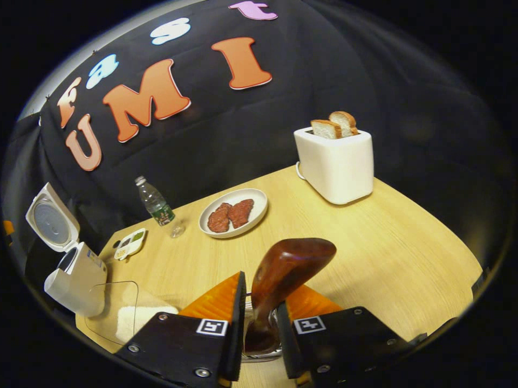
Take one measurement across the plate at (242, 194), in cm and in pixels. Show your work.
Actual size ≈ 20.5 cm
Edge pixels: (201, 230), (266, 197)
Apparent size = √((266 − 201)² + (230 − 197)²) = 73 px
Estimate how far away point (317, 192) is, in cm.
44.3
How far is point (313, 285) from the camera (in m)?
0.220
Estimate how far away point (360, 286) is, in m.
0.182
